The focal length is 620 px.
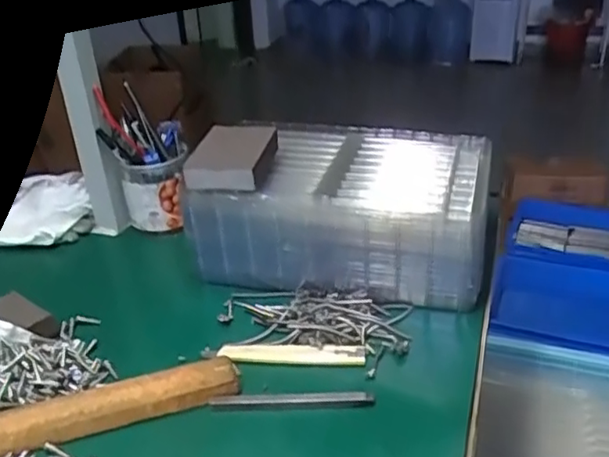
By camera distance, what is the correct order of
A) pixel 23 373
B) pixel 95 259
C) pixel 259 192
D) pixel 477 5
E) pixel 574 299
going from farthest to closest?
pixel 477 5
pixel 574 299
pixel 95 259
pixel 259 192
pixel 23 373

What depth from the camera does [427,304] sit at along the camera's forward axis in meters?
0.56

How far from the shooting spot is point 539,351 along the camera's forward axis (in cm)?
91.3

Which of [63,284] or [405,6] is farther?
[405,6]

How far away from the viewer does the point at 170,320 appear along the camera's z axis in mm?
803

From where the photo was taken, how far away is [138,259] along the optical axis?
2.386ft

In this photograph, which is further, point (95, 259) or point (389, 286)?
point (95, 259)

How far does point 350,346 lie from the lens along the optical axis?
517 mm

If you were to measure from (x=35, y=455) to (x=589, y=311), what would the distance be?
1326 millimetres

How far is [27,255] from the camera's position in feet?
2.31

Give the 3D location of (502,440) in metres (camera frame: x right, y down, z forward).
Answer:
(0.245, 0.261, 0.768)

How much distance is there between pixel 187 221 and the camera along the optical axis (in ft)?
1.92

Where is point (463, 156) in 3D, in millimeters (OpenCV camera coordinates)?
(159, -72, 625)

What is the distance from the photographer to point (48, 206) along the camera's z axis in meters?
0.74

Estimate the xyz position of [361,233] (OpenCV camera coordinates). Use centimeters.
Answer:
(5.0, 0.4, 54.4)

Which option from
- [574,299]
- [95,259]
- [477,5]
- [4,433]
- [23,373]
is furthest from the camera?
[477,5]

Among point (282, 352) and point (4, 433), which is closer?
point (4, 433)

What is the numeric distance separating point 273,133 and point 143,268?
0.26 metres

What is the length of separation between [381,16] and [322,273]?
199.8 centimetres

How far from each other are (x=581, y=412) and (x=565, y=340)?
23.36 inches

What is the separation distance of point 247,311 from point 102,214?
236 mm

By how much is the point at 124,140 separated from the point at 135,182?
59 mm

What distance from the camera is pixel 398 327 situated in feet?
1.77
